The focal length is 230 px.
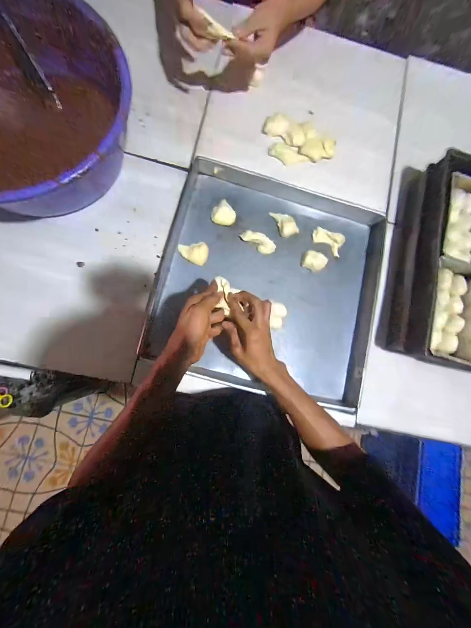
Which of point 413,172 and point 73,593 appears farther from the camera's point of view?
point 413,172

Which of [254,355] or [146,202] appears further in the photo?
[146,202]

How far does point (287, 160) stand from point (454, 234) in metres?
0.42

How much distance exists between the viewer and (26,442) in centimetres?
123.5

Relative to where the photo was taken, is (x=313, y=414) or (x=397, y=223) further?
(x=397, y=223)

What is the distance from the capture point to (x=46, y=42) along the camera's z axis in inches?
17.80

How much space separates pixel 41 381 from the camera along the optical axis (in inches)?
24.31

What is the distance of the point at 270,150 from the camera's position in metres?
0.57

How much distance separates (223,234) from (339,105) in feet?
1.46

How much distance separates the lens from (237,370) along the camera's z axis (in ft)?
1.69

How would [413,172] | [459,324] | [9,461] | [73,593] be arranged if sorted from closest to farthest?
[73,593] < [459,324] < [413,172] < [9,461]

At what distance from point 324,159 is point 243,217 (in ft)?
0.86

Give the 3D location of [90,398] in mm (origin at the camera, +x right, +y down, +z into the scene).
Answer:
(-822, 478, 1329)

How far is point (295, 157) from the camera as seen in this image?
23.52 inches

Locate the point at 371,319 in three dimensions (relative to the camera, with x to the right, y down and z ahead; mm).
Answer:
(302, 11, 523)

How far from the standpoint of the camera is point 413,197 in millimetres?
566

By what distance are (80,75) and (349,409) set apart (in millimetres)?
910

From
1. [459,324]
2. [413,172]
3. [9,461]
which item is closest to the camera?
[459,324]

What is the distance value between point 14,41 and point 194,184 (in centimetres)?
40.0

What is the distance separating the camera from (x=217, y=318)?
39.6 cm

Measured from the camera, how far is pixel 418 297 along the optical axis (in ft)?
1.62

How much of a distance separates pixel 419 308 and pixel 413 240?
0.17m

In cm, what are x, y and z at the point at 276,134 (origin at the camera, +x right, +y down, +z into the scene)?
(10.0, -44.2, 57.9)
